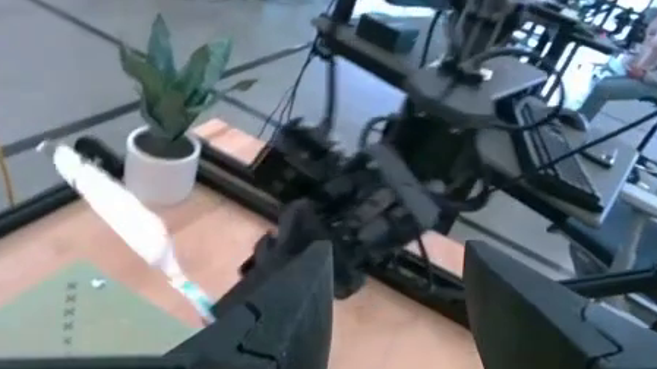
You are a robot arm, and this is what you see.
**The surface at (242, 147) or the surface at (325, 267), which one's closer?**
the surface at (325, 267)

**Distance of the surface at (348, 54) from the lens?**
about 110.8 centimetres

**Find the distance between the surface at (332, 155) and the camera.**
about 32.3 centimetres

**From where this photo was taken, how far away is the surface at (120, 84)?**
about 266.3 centimetres

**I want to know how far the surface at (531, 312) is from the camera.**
about 7.1 centimetres

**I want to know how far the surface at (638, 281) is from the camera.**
about 51.8 centimetres

